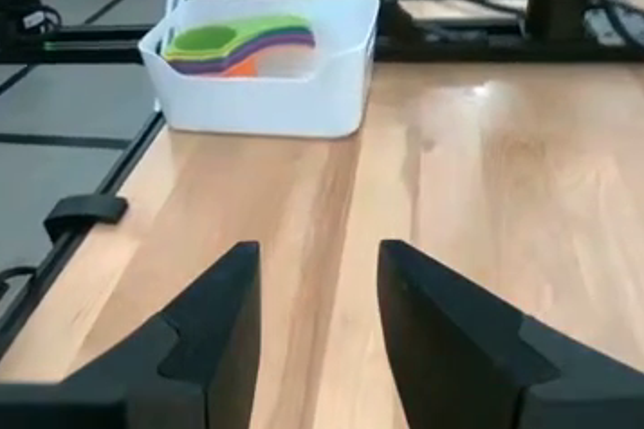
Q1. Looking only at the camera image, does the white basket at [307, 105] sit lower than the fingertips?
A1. No.

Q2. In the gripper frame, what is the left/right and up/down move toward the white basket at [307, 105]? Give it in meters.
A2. Right: 0.03 m, down: 0.07 m.

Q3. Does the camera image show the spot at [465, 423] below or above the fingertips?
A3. Below.

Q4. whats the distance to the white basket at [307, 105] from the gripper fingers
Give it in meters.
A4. Roughly 0.37 m.

